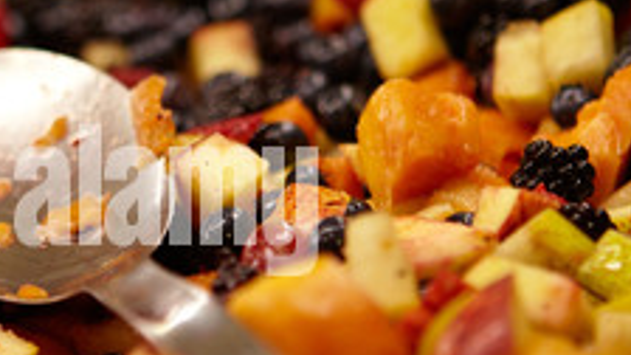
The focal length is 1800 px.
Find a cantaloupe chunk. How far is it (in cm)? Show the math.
Pixel: (415, 139)
Opposite edges: (364, 178), (471, 100)
Span in pixels = √((471 − 364)² + (178 − 100)²) = 132 px
Actual span ≈ 3.3 cm
Distance = focal length × actual span / span in pixels = 1800 × 3.3 / 132 = 45.0 cm
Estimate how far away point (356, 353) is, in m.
0.367
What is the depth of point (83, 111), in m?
0.468
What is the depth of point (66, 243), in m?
0.433
